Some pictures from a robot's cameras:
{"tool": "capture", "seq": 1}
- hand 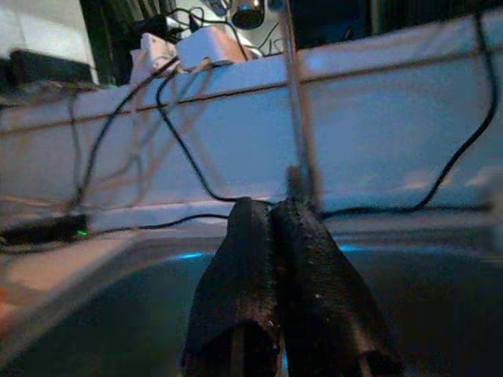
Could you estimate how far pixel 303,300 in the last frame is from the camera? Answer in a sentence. It's roughly 2.4 inches from the lens.
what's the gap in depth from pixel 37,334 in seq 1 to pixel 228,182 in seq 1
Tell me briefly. Around 7.8 inches, I think.
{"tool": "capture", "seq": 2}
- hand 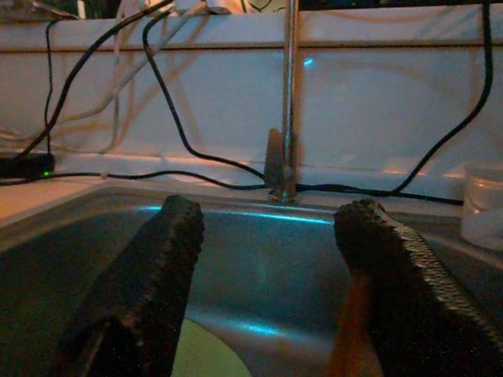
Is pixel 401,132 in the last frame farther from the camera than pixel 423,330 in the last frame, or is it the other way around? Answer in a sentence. That would be pixel 401,132 in the last frame.
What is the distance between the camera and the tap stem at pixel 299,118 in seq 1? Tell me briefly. Looks like 14.8 inches.
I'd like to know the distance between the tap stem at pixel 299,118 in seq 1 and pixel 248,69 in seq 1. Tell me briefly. Best guess: 4.0 inches.
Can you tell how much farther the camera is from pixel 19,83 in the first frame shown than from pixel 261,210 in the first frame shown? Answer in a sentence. It's 18.5 inches farther away.
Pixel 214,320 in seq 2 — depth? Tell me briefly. 15.4 inches from the camera.
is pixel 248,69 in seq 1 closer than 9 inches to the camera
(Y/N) N.
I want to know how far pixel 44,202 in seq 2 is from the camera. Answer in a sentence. It's roughly 15.3 inches from the lens.
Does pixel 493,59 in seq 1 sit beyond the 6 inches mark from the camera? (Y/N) Y.
